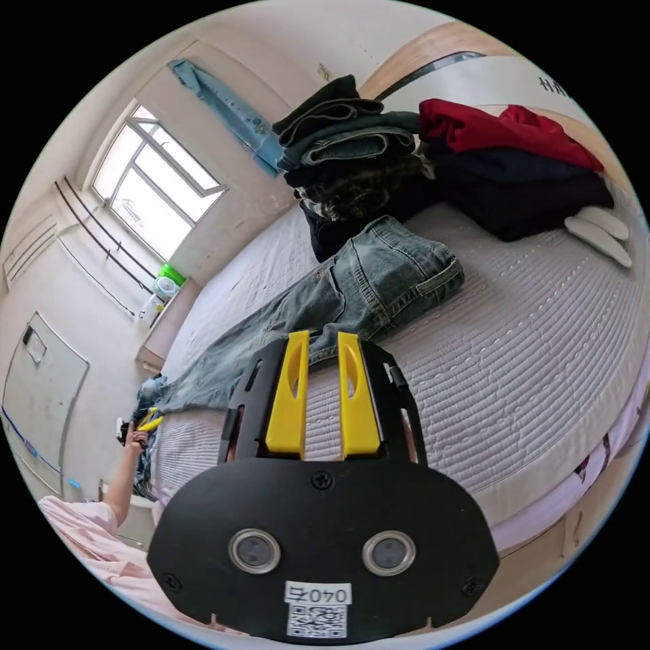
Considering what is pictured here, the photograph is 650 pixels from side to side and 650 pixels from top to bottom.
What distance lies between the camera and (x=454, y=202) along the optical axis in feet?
0.86

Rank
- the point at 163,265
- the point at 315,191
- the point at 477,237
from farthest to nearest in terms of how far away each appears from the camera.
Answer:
the point at 163,265 > the point at 315,191 > the point at 477,237

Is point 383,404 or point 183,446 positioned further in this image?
point 183,446

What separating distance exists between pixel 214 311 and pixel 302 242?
24.76 inches

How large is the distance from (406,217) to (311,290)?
0.901 ft

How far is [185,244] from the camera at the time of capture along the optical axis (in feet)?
5.54

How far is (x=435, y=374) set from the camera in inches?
6.49

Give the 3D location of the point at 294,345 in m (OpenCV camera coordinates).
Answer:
(-0.018, 0.007, 0.101)

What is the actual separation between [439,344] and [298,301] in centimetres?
26.4

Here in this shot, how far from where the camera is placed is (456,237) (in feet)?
0.81

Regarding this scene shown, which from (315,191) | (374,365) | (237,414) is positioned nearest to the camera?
(237,414)

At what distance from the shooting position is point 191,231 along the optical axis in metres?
1.61

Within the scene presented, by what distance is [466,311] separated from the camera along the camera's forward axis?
0.588ft

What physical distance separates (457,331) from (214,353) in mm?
597

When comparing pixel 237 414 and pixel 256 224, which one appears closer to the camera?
pixel 237 414

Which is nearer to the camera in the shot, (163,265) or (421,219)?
(421,219)

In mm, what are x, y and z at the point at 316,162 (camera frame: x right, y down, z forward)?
(-16, -253, 215)

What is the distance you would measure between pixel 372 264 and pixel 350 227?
0.654ft

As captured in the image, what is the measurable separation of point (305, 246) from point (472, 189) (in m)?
0.53

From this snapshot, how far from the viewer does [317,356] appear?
0.812 feet

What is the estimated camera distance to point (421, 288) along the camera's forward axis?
0.19 meters

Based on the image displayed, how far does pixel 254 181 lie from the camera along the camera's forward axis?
4.589 feet

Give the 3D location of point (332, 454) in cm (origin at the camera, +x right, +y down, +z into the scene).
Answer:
(0.5, 12.1, 16.6)
